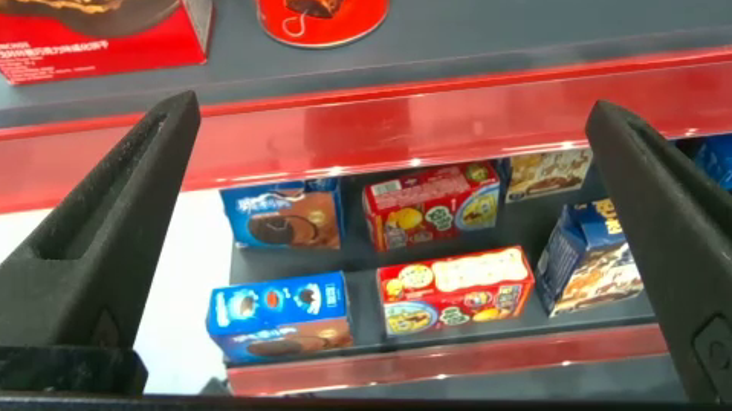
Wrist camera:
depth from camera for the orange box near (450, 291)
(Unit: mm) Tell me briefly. The orange box near (450, 291) sits about 453 millimetres away.
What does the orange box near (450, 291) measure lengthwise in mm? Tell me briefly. Around 140 millimetres, longest side.
